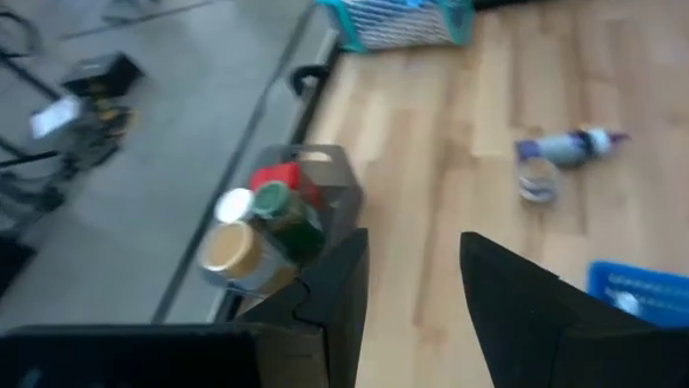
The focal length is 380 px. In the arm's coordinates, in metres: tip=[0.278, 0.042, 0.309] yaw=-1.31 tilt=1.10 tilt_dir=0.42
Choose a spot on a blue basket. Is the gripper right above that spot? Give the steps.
Blue basket: pixel (681, 301)
Where the gripper would land: below the picture
Gap right in the picture ≈ 0.160 m
Gap up in the picture ≈ 0.070 m
Picture right, in the arm's axes = (cos(yaw), sin(yaw)) = (cos(-1.31), sin(-1.31)) = (0.258, -0.966)
Picture up, in the arm's axes = (-sin(yaw), cos(yaw)) = (0.966, 0.258)
Move = gap right × picture right + gap up × picture up = 0.160 × (0.258, -0.966) + 0.070 × (0.966, 0.258) = (0.109, -0.137) m
Target = tip + move = (0.278, 0.042) + (0.109, -0.137) = (0.387, -0.095) m
Length of the move = √(0.109² + (-0.137)²) = 0.175 m
Lined up (within 0.02 m)? 0.175 ≥ 0.02, so no
